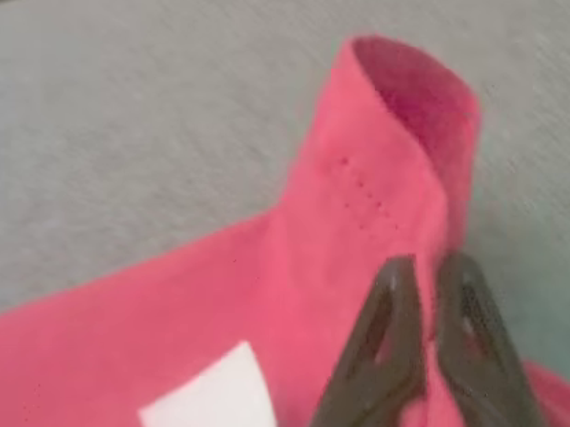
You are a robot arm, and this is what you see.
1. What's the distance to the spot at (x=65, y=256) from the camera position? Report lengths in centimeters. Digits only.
19.6
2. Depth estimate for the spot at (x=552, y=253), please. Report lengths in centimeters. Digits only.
15.8
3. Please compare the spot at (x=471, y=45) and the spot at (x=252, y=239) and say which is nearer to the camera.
spot at (x=252, y=239)
